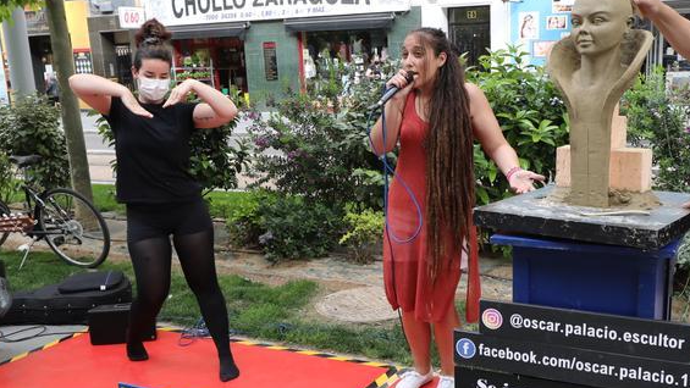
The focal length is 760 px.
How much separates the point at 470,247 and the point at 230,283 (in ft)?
10.1

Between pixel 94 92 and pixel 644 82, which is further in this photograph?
pixel 644 82

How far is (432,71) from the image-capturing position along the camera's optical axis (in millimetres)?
3542

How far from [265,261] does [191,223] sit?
2794mm

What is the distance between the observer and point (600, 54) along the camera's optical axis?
9.17 feet

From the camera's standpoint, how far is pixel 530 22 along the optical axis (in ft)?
59.0

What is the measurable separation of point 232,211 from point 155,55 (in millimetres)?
3596

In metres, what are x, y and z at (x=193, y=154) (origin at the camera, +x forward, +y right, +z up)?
(7.23, -1.40, 0.36)

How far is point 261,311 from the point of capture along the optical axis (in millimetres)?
5587

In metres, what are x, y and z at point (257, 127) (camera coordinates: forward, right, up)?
(7.31, -0.82, 0.62)

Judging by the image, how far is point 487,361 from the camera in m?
2.74

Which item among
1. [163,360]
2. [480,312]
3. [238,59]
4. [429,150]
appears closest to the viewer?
[480,312]

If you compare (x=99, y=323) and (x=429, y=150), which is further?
(x=99, y=323)

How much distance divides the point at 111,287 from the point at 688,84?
483 cm

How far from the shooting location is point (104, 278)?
5847mm

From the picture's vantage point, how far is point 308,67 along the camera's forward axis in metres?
21.4

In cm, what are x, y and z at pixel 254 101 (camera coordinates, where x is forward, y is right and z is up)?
(779, -89, 92)

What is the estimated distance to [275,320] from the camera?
541 cm

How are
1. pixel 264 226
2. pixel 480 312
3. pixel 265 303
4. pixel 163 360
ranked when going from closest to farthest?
pixel 480 312 → pixel 163 360 → pixel 265 303 → pixel 264 226

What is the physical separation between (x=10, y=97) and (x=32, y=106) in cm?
69

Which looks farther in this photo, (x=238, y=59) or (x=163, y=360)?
(x=238, y=59)

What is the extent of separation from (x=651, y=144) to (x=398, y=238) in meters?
3.05

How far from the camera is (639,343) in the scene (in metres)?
2.45
